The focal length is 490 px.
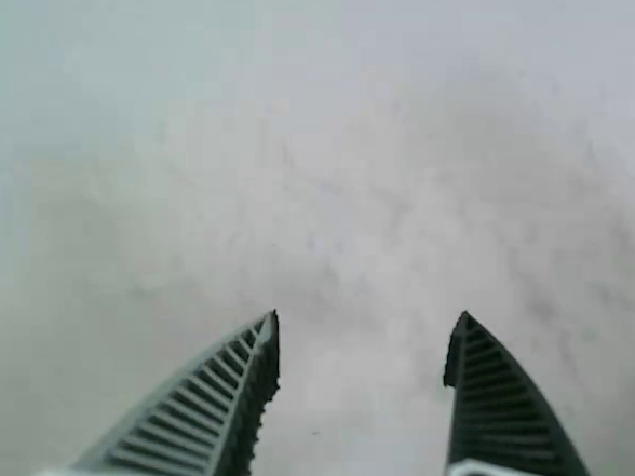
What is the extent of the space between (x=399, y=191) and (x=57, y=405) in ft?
0.528

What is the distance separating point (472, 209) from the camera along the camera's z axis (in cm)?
20.0

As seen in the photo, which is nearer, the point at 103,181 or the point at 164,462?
the point at 164,462

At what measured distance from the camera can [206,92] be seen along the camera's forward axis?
0.230 meters

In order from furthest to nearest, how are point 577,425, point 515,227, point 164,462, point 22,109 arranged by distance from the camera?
point 22,109, point 515,227, point 577,425, point 164,462

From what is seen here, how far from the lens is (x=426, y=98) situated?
0.718 ft

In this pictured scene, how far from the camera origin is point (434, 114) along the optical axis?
0.707ft

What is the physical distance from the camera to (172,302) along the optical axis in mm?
199

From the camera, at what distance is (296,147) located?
0.217 metres

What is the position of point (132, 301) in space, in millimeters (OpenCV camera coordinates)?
(-77, 26, 201)

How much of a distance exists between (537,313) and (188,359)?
5.30 inches

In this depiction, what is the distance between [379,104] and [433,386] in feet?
0.401

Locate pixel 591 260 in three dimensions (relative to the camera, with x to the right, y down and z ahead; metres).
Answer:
(0.105, 0.009, 0.190)

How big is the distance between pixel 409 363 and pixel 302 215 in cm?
7.3

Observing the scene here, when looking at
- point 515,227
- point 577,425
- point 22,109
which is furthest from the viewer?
point 22,109

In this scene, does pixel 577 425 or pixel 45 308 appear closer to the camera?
pixel 577 425

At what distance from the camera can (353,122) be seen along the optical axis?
0.715 feet

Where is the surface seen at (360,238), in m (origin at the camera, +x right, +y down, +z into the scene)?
(0.018, 0.000, 0.201)

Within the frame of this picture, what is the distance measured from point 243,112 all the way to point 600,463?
19.6cm

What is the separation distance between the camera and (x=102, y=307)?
0.201 meters

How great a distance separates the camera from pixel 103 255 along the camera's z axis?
0.684ft

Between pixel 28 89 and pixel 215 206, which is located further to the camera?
pixel 28 89

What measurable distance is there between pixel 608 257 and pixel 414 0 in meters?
0.146
